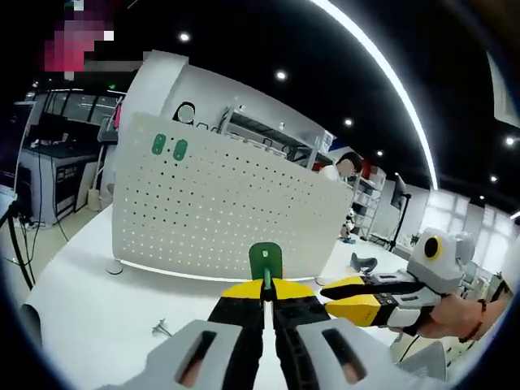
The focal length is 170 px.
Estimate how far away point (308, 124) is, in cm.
325.9
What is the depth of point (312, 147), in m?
2.722
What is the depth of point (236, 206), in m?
0.407
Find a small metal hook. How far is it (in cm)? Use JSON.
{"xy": [162, 328], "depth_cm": 20.6}
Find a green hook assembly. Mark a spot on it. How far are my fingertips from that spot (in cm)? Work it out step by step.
Where the fingertips would meet: pixel (261, 265), depth ≈ 12.4 cm
Green hook assembly: pixel (265, 262), depth ≈ 12.4 cm
Forward = object depth - fingertip depth = 12.4 - 12.4 = 0.0 cm
Right of the fingertips ≈ 0.3 cm
Down from the fingertips ≈ -0.3 cm
Straight-line distance = √(forward² + right² + down²) = √(0.0² + 0.3² + (-0.3)²) = 0.4 cm
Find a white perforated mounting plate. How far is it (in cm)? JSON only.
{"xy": [236, 211], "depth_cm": 41.0}
